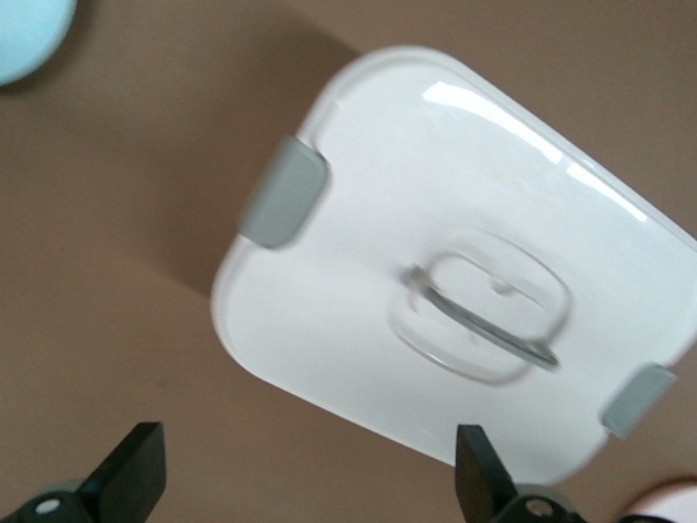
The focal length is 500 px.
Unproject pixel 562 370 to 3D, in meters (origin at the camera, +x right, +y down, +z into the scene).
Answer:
(0.157, 0.080, 0.363)

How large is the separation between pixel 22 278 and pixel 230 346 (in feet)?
0.82

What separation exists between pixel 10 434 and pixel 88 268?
20.2cm

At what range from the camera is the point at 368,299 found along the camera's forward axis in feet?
1.06

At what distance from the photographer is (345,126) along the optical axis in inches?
11.13

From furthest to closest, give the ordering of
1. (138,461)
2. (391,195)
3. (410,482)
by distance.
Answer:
(410,482) > (391,195) > (138,461)

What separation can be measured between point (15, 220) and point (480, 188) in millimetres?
387

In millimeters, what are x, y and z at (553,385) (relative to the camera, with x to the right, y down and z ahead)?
(152, 92, 366)

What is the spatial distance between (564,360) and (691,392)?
13.71 inches

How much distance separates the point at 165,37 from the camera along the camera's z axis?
39.2 cm

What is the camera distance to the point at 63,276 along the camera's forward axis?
443mm

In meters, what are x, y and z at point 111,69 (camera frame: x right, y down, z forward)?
(-0.191, -0.155, 0.394)

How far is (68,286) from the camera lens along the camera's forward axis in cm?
44.7

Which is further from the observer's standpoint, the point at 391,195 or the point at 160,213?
the point at 160,213

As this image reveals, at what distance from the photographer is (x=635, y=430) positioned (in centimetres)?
59.6

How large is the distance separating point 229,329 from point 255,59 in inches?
9.05

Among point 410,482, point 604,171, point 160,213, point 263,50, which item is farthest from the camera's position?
point 410,482

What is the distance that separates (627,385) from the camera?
14.67 inches

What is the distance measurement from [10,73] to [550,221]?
0.41 m

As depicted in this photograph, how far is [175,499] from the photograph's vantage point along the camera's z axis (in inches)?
21.28

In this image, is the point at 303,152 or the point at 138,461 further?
the point at 303,152

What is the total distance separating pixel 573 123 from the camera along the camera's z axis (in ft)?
1.51

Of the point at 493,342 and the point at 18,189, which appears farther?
the point at 18,189
